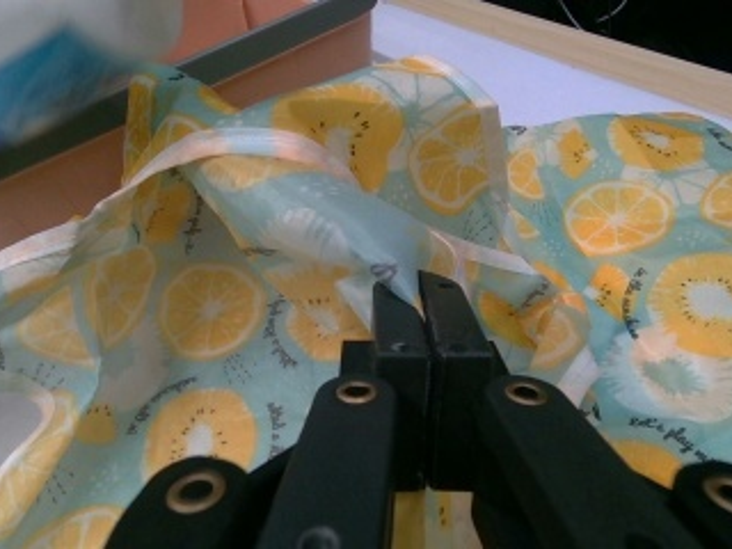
### How far off is point (566,124) from whoever took this picture? A rough figure will do.
29 centimeters

### Distance of point (252,394) from the lens? A rough figure will do.
21 centimeters

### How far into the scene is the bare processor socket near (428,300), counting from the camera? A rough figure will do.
I can't see the bare processor socket here.

### Locate the tote bag with one point.
(609,229)

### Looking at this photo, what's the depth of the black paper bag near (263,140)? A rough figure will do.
I can't find the black paper bag in this picture.

